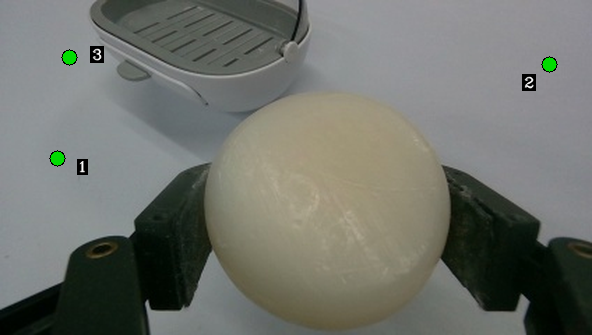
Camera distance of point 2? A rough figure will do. About 179 mm.
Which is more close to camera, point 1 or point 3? Point 1.
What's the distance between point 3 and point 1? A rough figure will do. About 101 mm.
